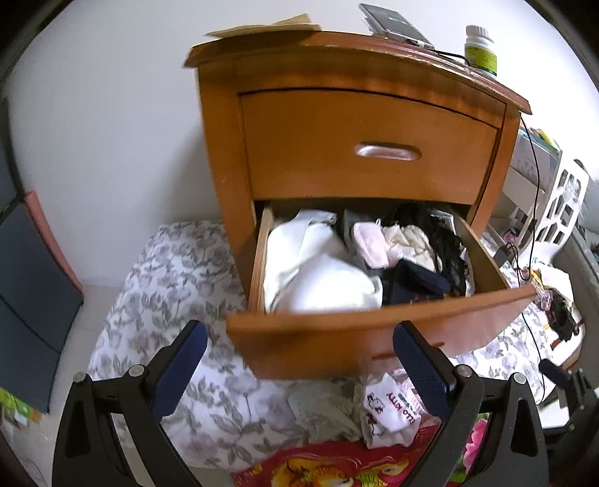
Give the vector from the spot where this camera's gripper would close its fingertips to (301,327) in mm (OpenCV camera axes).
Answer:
(3, 20, 45)

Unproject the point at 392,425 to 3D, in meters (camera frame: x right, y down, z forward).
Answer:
(0.135, 0.242, 0.247)

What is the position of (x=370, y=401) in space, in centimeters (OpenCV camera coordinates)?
(10.4, 20.8, 27.3)

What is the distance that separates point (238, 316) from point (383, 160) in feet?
0.837

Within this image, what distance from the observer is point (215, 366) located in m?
0.395

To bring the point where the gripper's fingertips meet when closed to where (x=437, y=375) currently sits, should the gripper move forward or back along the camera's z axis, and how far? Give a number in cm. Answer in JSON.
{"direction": "back", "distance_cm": 6.5}

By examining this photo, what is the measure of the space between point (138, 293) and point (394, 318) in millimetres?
634

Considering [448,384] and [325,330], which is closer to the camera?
[448,384]

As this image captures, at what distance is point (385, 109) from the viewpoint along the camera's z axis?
222 millimetres

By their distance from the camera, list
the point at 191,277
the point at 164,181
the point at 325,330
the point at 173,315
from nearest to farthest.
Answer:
the point at 325,330 < the point at 173,315 < the point at 191,277 < the point at 164,181

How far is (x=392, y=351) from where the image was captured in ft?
0.721

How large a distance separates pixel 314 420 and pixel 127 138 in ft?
3.039

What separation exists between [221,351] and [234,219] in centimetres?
27.1

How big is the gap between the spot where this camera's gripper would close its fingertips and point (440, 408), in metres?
0.091

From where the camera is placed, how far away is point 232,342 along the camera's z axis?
0.188 meters

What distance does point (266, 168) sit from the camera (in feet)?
0.918

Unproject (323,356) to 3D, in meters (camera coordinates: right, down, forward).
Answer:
(0.025, 0.098, 0.213)

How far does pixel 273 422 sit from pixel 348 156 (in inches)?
16.95

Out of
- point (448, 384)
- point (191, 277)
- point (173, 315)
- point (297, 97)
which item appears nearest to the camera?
point (448, 384)

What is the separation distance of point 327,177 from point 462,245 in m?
0.262

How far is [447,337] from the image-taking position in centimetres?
21.2

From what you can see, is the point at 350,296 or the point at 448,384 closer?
the point at 448,384

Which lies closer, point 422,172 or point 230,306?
point 422,172

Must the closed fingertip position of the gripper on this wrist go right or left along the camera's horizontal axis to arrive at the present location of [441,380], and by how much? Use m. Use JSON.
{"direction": "right", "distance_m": 0.051}

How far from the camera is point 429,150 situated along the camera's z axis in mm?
254

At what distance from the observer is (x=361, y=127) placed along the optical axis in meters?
0.240

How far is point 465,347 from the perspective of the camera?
0.817ft
